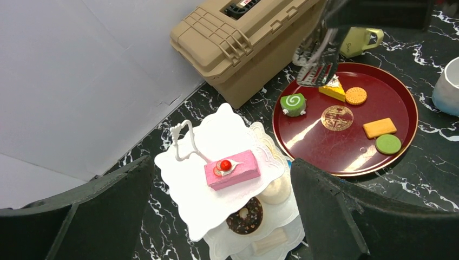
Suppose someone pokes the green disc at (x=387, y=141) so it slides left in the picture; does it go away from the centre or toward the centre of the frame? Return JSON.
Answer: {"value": "toward the centre"}
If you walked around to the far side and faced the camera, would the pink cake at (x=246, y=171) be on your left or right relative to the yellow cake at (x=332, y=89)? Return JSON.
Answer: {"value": "right"}
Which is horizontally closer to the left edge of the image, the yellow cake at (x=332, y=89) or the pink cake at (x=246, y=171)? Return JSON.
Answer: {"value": "the pink cake"}
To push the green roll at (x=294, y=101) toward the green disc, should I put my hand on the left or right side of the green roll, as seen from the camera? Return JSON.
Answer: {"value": "left"}
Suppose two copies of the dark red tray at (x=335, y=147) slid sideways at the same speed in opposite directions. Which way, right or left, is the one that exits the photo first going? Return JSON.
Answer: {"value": "right"}
